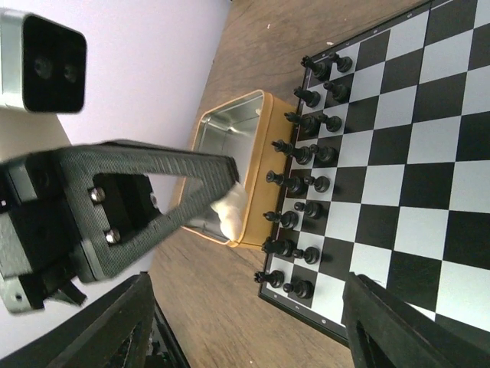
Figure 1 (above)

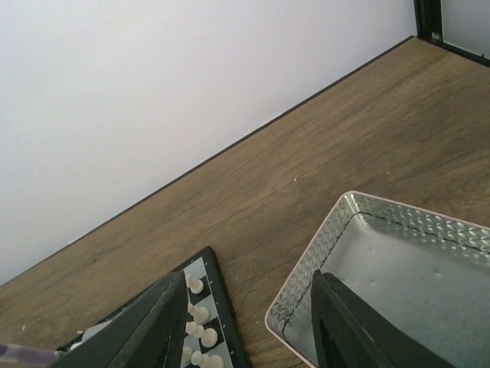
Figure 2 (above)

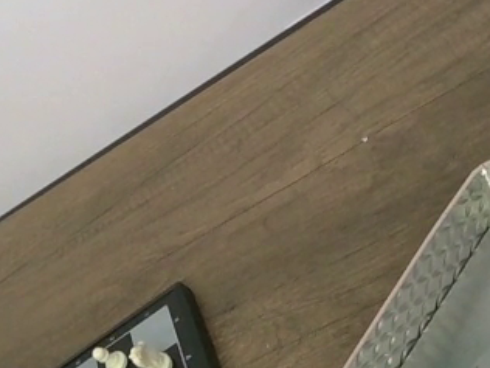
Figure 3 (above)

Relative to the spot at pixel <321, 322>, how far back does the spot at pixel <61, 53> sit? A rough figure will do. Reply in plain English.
The gap is 20 centimetres.
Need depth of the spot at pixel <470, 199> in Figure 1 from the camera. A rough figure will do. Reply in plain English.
Its depth is about 18 centimetres.
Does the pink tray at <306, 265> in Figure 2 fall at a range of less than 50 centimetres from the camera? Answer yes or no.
yes
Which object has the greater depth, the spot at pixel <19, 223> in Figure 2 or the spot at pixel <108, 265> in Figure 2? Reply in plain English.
The farther one is the spot at pixel <19, 223> in Figure 2.
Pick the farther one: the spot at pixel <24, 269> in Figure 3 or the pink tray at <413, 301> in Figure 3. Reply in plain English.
the spot at pixel <24, 269> in Figure 3
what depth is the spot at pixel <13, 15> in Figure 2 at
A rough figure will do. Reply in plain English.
43 centimetres, roughly.
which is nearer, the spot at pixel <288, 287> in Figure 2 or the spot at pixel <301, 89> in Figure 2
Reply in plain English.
The spot at pixel <288, 287> in Figure 2.
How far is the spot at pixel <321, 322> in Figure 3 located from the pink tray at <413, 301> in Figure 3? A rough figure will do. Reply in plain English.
They're about 7 centimetres apart.
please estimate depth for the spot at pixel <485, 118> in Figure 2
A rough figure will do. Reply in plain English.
Looks like 36 centimetres.
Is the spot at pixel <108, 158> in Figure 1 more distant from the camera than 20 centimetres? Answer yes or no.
no
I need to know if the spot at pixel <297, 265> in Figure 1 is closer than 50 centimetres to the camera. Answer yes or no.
yes
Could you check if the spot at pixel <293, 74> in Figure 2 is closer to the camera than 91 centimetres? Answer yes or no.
yes
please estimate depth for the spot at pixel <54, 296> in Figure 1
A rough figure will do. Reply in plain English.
I'd estimate 14 centimetres.
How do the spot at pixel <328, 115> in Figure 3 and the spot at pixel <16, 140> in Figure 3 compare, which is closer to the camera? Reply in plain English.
The spot at pixel <328, 115> in Figure 3, it seems.
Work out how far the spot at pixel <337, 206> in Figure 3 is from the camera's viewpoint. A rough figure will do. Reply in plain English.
Looks like 41 centimetres.
